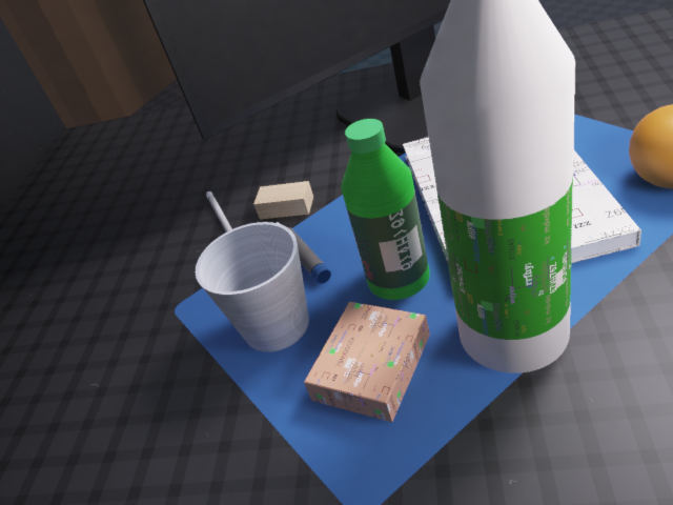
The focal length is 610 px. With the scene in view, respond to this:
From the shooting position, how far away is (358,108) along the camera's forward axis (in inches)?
32.92

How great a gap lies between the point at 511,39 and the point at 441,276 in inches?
11.31

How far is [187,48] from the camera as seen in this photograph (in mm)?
621

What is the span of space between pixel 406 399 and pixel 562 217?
187 millimetres

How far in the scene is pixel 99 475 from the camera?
493 millimetres

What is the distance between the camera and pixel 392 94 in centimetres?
84.5

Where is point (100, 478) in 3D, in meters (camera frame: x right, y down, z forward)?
(-0.191, 0.182, 0.491)

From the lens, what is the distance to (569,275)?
0.436 metres

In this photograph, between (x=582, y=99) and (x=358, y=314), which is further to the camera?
(x=582, y=99)

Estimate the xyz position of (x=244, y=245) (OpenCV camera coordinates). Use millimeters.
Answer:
(-84, -6, 558)

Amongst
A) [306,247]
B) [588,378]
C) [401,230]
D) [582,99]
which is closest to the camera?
[588,378]

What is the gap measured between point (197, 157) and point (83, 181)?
0.177 meters

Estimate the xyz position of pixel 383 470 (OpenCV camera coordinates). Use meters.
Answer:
(0.034, 0.157, 0.438)

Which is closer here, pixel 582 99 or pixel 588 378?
pixel 588 378

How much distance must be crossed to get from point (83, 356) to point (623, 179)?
569mm

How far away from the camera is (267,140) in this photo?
85.1cm

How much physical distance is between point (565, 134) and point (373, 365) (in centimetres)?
22.6

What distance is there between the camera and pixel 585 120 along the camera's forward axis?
0.706 meters

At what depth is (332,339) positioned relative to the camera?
50.8 centimetres

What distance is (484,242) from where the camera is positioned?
0.393 m

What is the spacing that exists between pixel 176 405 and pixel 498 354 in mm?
277

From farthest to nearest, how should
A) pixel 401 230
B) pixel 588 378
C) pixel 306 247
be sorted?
pixel 306 247 > pixel 401 230 > pixel 588 378
